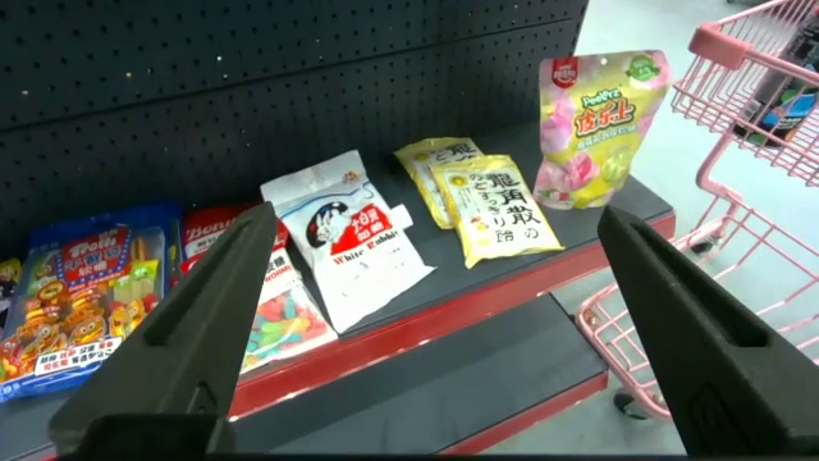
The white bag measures 12 cm across.
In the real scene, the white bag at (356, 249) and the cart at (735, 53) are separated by 50 cm, point to point.
